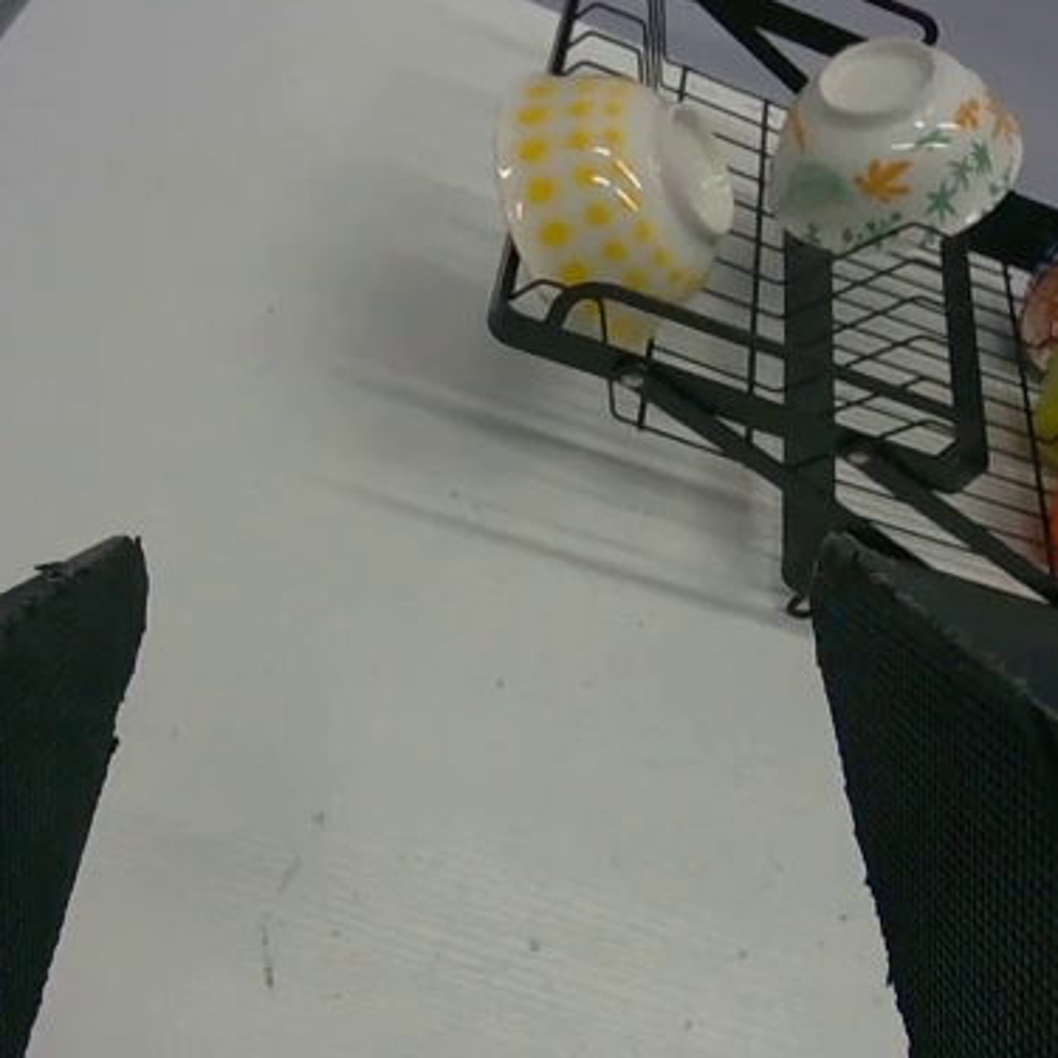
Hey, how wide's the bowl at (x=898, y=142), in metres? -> Looks like 0.109 m.
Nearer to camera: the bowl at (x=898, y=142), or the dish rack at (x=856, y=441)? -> Going with the dish rack.
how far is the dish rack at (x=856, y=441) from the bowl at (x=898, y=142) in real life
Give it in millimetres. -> Roughly 151 mm.
